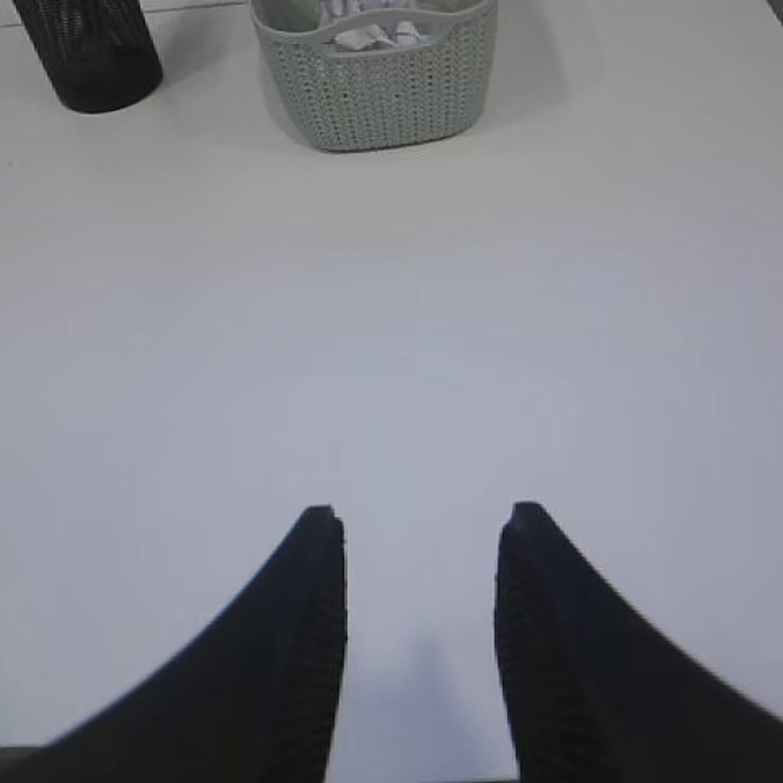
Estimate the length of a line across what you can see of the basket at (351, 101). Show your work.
Actual size ≈ 13.1 cm
Opposite edges: (273, 75), (488, 75)
Apparent size = 488 - 273 = 215 px
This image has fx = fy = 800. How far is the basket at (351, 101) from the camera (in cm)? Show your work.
Distance from the camera = focal length × actual size / apparent size = 800 × 13.1 / 215 = 48.7 cm
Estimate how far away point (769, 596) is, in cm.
32.4
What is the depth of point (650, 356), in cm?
40.1
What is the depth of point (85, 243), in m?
0.482
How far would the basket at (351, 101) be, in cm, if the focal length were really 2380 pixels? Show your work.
Distance from the camera = focal length × actual size / apparent size = 2380 × 13.1 / 215 = 145.0 cm
